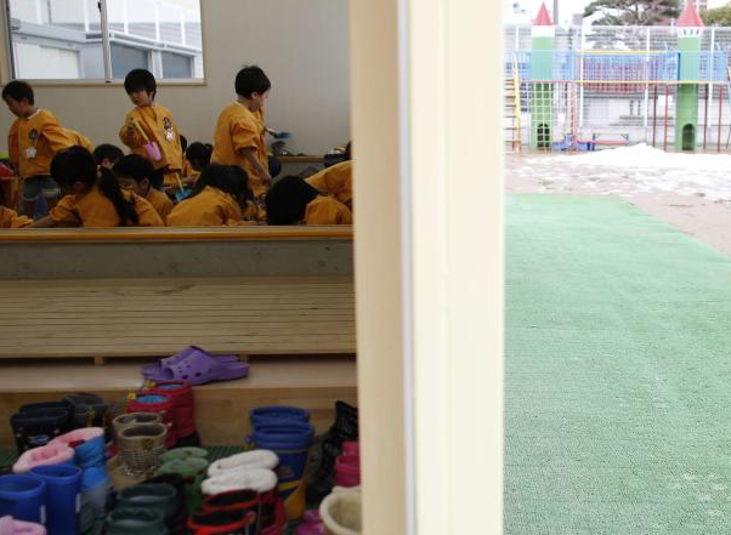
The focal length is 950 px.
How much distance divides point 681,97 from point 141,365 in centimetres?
1506

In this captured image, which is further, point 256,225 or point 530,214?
point 530,214

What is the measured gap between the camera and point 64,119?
8.11m

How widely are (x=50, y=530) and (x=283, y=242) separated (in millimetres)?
1854

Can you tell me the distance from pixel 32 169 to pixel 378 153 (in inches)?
181

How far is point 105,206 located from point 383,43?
9.49 ft

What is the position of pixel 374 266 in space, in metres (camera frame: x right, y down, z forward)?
(0.02, 0.00, 1.56)

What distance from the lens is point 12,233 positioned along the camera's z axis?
3921mm

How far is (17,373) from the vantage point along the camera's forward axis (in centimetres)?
293

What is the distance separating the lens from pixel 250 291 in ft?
12.0

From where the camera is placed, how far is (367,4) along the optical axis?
1.51m

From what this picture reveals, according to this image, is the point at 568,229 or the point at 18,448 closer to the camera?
the point at 18,448

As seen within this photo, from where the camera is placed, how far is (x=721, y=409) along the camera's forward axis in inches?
133

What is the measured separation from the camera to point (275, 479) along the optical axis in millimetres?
2127

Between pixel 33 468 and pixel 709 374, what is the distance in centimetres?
266

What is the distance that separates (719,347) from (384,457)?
2.96 meters

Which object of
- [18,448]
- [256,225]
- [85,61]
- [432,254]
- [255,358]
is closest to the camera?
[432,254]

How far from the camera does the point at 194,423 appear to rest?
273cm

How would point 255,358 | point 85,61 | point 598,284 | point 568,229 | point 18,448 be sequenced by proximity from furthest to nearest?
point 85,61 > point 568,229 > point 598,284 > point 255,358 > point 18,448

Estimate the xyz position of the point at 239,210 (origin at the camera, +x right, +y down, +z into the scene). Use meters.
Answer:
(-0.58, -0.26, 4.46)

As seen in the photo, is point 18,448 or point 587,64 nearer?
point 18,448

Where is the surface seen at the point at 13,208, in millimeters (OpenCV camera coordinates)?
(-2190, -371, 6113)

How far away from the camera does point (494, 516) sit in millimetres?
1308
